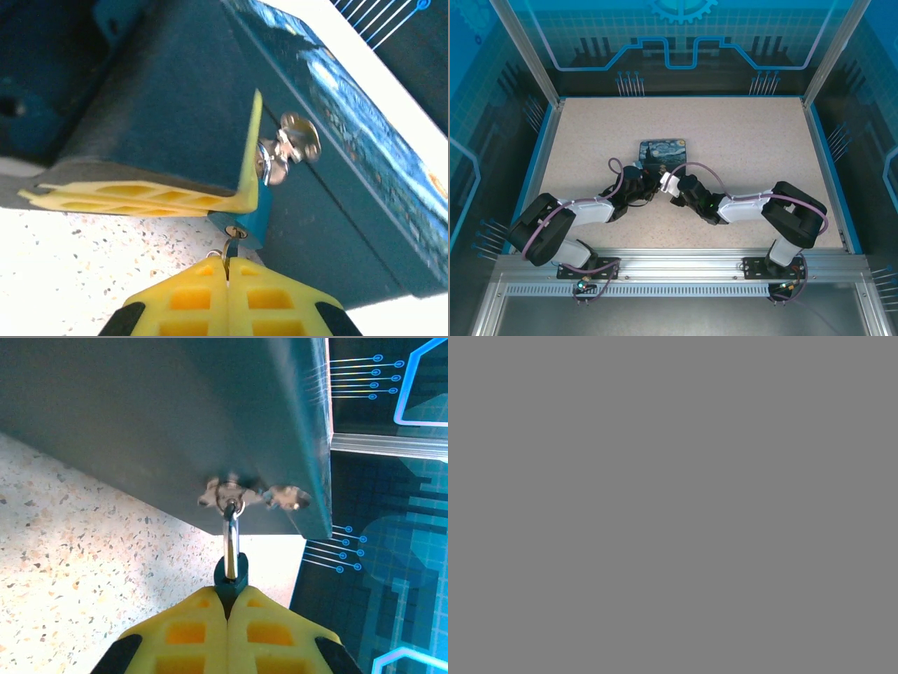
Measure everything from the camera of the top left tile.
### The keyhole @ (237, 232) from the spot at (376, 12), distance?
53.3 cm

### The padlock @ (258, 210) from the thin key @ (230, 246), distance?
1.7 cm

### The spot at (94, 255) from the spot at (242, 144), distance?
11.9 cm

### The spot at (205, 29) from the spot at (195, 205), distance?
4.4 cm

